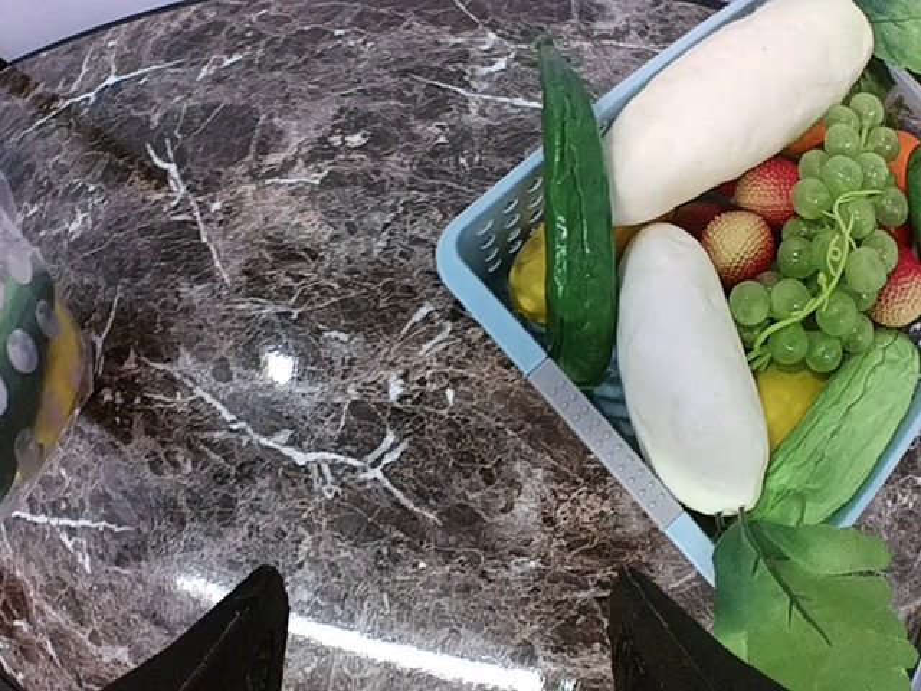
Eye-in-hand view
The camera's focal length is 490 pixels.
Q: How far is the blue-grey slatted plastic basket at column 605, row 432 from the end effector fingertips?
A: Approximately 100 millimeters.
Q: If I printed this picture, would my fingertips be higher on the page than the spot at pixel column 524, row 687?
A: Yes.
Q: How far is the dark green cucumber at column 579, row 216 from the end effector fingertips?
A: Approximately 143 millimeters.
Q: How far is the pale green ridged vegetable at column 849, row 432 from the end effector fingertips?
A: Approximately 171 millimeters.
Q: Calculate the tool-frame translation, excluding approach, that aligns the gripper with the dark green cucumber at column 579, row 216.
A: 50 millimeters right, then 54 millimeters up.
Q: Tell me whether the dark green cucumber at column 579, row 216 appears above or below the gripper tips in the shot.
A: Above.
